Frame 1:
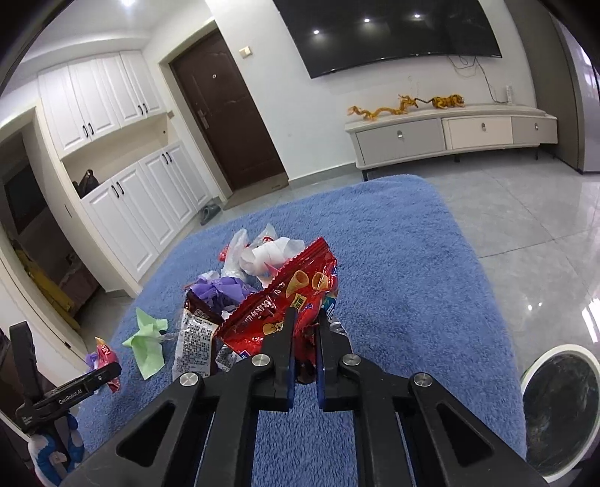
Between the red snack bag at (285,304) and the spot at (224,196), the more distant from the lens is the spot at (224,196).
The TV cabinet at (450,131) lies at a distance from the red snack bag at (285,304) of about 1.58 m.
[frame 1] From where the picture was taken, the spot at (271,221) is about 0.40 m away.
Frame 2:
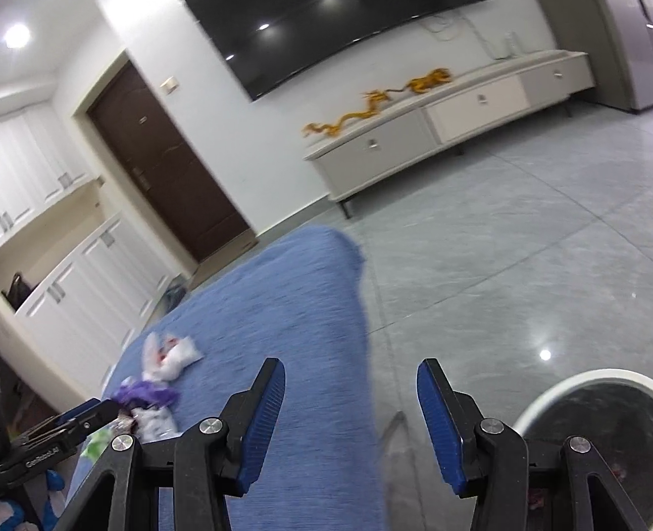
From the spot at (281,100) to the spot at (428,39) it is 0.90 m.
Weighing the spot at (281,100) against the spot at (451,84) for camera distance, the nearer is the spot at (451,84).
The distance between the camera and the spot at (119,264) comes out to 2.13 m.
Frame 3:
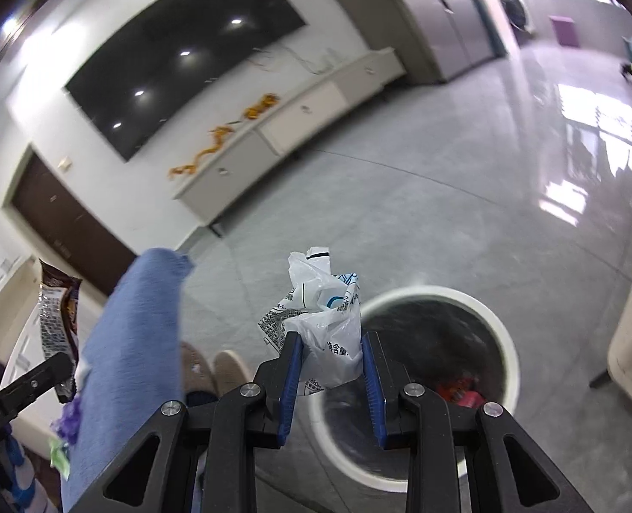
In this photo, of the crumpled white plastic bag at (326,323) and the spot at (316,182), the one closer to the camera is the crumpled white plastic bag at (326,323).
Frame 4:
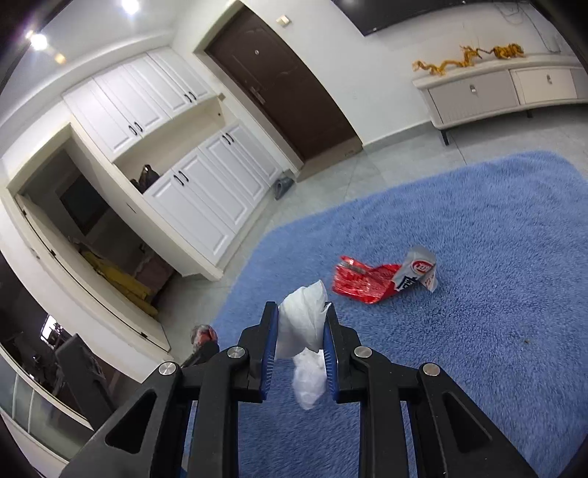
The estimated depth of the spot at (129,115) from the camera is 1.24 m.
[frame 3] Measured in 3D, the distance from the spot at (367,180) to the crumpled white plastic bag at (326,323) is 1.01 m.
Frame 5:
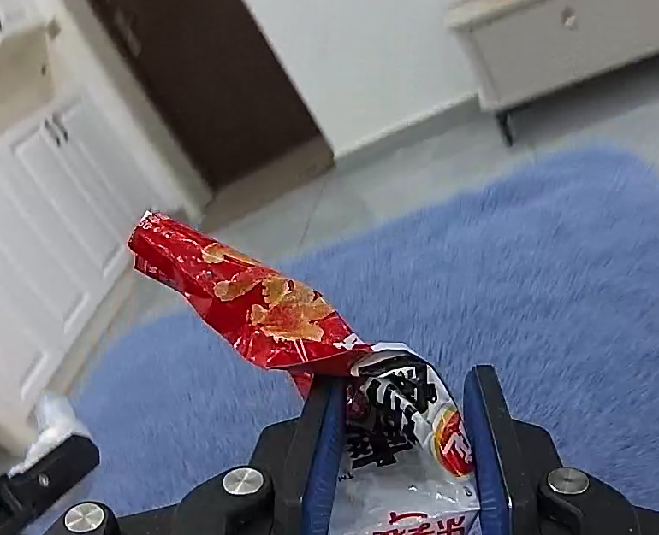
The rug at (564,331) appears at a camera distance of 0.26 m.
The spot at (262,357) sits 0.12 m from the camera.
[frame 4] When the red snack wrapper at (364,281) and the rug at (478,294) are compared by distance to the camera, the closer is the rug.
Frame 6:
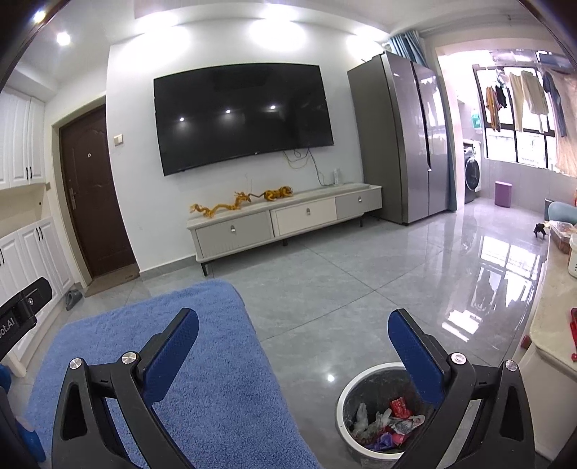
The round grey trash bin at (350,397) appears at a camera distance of 0.40 m.
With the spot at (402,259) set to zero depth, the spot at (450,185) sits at 0.70 m.
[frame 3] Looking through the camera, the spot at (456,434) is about 0.06 m away.
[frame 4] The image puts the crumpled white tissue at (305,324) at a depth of 0.12 m.
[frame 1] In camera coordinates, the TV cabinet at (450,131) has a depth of 1.10 m.
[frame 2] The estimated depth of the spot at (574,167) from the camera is 0.92 m.
